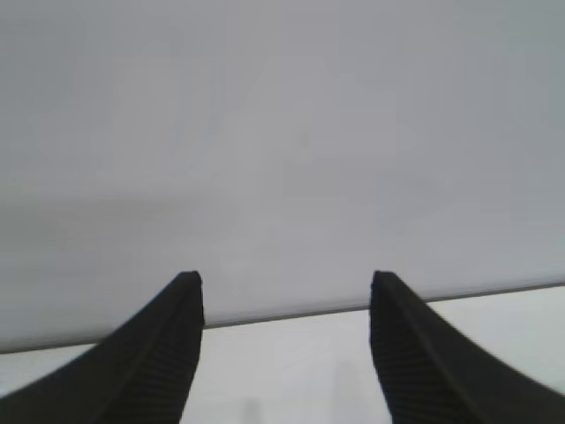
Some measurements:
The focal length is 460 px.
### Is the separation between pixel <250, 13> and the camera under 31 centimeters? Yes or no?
yes

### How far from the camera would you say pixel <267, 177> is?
roughly 26 centimeters

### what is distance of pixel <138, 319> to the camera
roughly 9 centimeters

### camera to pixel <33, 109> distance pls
roughly 21 centimeters

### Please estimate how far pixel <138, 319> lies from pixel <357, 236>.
roughly 23 centimeters

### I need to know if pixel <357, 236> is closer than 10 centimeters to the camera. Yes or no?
no

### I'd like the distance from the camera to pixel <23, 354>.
roughly 29 centimeters

